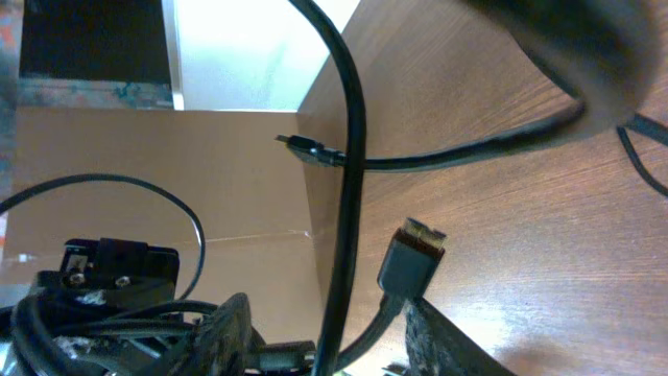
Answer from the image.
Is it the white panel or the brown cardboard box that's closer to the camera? I'd say the white panel.
